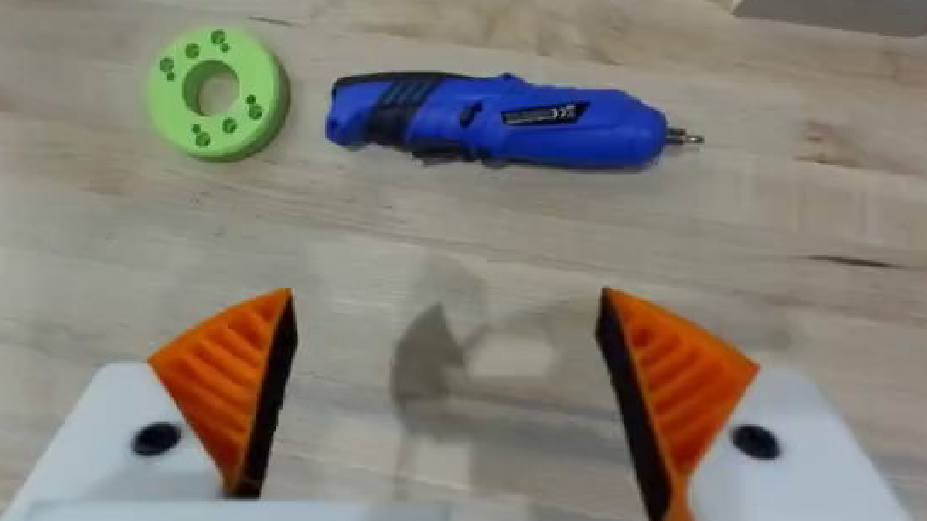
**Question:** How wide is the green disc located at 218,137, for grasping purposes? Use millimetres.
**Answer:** 92 millimetres

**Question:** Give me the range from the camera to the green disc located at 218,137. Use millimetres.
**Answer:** 400 millimetres

